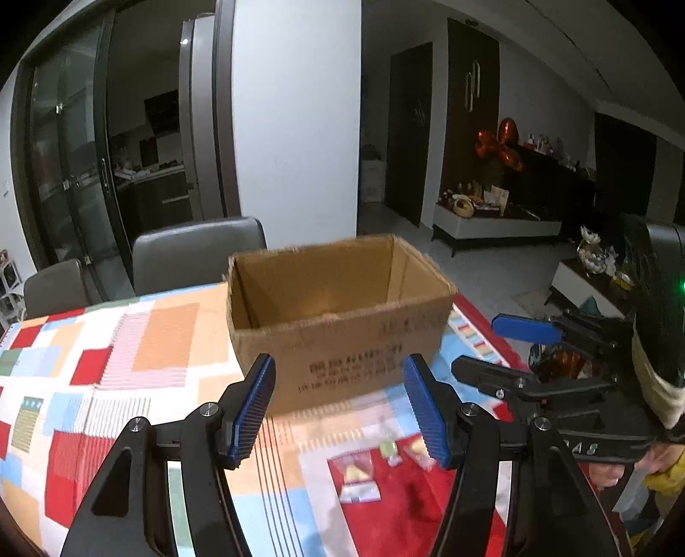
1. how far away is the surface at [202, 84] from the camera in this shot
0.861 m or so.
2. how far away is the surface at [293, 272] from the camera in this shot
0.351 m or so.
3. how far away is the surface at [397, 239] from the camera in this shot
0.364 m or so.
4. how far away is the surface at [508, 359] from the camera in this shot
0.359 m or so.
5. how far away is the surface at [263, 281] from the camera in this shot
0.344 m or so.
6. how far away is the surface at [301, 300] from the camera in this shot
0.381 m or so.
